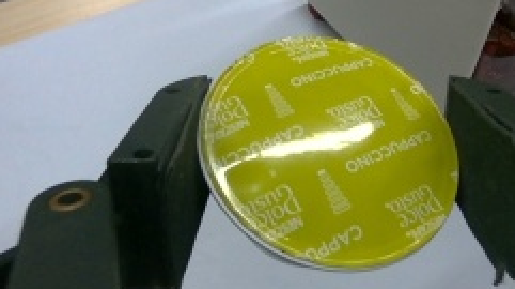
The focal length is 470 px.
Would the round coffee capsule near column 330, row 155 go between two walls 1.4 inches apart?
no
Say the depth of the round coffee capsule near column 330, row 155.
Estimated at 8.8 centimeters.
